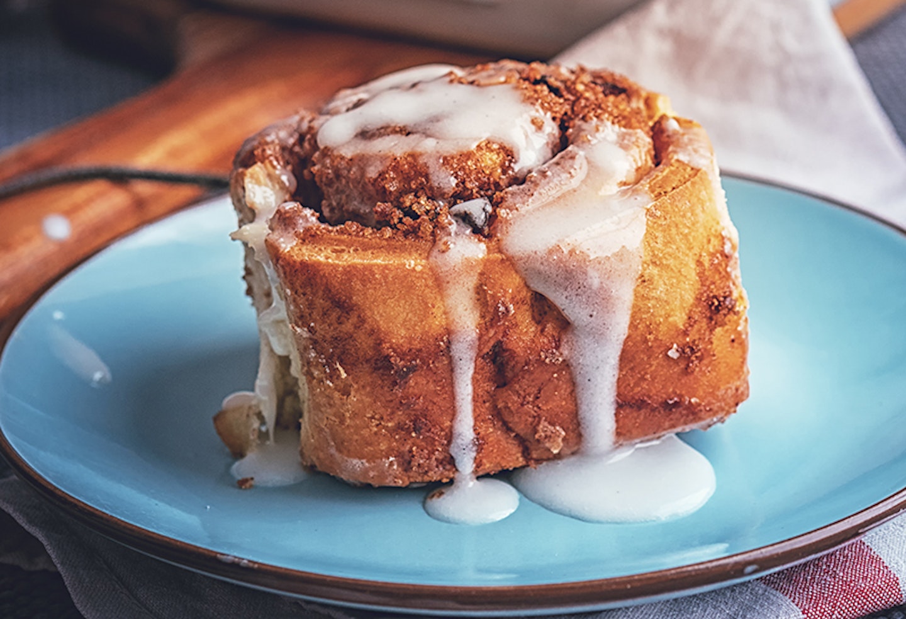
Q1. In the real world, how wide is the cinnamon roll at [486, 274]?
1. 8.8 cm 2. 12.9 cm 3. 6.0 cm
A1. 1

Q2. Estimate depth: the cinnamon roll at [486, 274].
1. 29.3 cm 2. 52.0 cm
A2. 1

